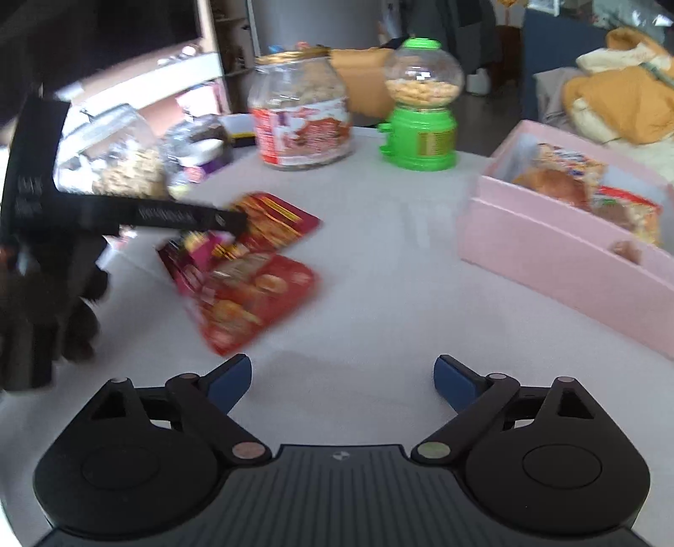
Query: What's the distance from my viewpoint to the spot at column 500, row 504 (mm)?
Result: 38
Query: From the camera, how far is the spot at column 258, row 422 (mm)?
Result: 143
Query: does the spot at column 503, row 349 sit further than 300 millimetres away from the lens
Reply YES or NO.
Result: NO
